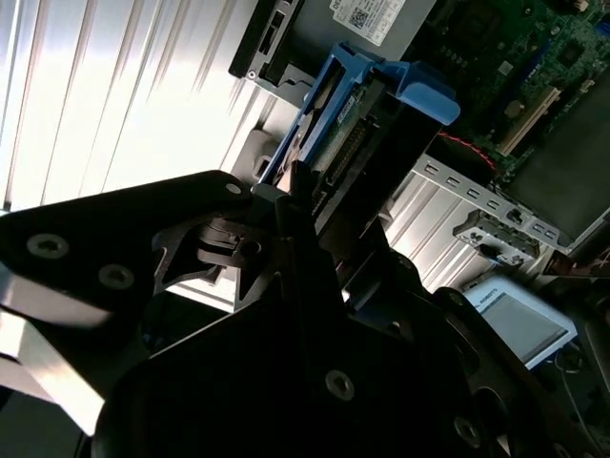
1. How far off is pixel (428,231) from whoever took this picture?
(a) 53.0 cm (b) 111.3 cm
a
2. Which sits closer to the camera, pixel (135,154) or pixel (243,297), in this frame?
(a) pixel (243,297) (b) pixel (135,154)
a
3. camera to pixel (216,82) distance pls
(a) 21.3 cm (b) 80.1 cm (c) 155.3 cm (d) 41.3 cm
d
4. Could you work out the distance between pixel (428,231) and pixel (609,66)?
(a) 6.5 cm (b) 13.3 cm (c) 27.0 cm (d) 3.2 cm
c
5. Please report the distance between the lens and pixel (448,66).
(a) 39.6 cm (b) 88.0 cm (c) 59.0 cm (d) 26.5 cm
a
6. need distance pixel (216,82) to pixel (243,297)
(a) 17.5 cm (b) 36.2 cm
b
7. Is pixel (183,139) more distant from the camera than 80 cm?
(a) No (b) Yes
a
